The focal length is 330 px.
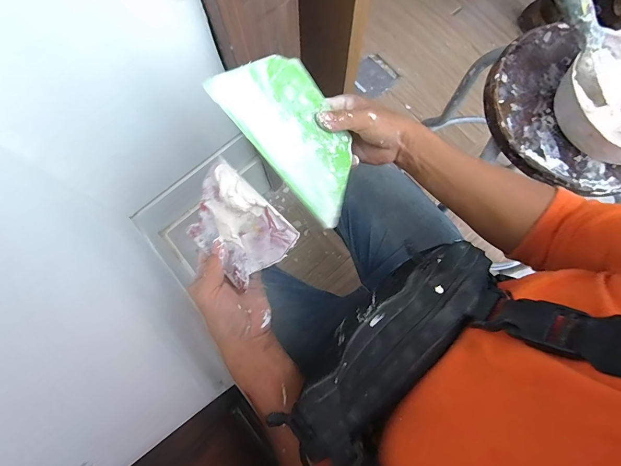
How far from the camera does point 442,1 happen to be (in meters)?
1.083

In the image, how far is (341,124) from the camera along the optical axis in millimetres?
373

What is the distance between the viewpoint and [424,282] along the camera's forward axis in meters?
0.293

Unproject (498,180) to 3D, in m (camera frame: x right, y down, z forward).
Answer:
(0.221, -0.062, 0.394)

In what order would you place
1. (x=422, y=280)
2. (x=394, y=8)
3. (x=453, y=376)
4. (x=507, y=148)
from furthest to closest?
1. (x=394, y=8)
2. (x=507, y=148)
3. (x=422, y=280)
4. (x=453, y=376)

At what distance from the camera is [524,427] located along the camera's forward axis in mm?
204

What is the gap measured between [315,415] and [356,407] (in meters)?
0.041

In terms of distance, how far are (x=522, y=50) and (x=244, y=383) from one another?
57.5 cm

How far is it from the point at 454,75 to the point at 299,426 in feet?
3.473

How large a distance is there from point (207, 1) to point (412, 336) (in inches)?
16.90

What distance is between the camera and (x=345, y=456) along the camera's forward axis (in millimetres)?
267

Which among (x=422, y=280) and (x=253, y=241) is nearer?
(x=422, y=280)

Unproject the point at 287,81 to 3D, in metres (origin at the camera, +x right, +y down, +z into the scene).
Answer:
(-0.024, -0.159, 0.351)

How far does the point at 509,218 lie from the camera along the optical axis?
0.396 metres

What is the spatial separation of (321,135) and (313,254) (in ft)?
1.809

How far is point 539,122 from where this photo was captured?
45.1 centimetres

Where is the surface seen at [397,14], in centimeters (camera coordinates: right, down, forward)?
(27.9, -70.4, 107.7)

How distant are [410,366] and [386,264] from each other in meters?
0.282

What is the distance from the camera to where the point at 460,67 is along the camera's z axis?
3.330ft

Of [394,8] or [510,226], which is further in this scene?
[394,8]

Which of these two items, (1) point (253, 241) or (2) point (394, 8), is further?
(2) point (394, 8)

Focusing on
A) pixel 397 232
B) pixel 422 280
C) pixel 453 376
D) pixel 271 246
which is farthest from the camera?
pixel 397 232

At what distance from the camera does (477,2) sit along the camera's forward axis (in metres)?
1.086
